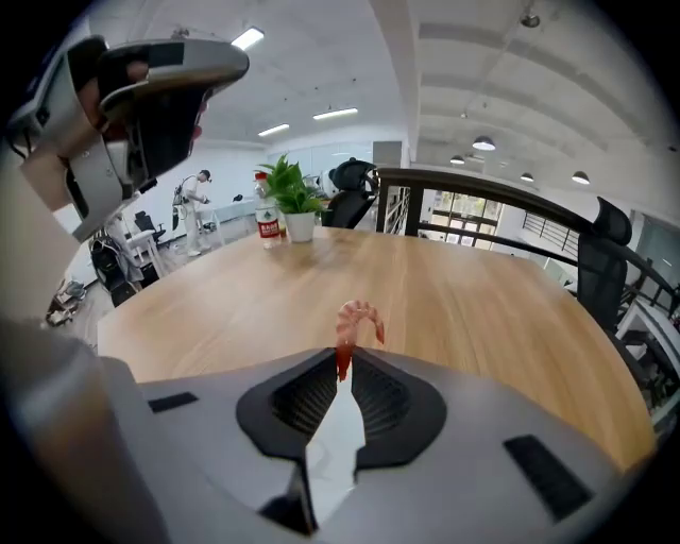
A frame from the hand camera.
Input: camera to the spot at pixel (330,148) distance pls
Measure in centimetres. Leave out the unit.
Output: 449.5
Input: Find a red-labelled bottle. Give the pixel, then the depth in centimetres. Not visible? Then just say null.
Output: (267,225), 43.7 centimeters
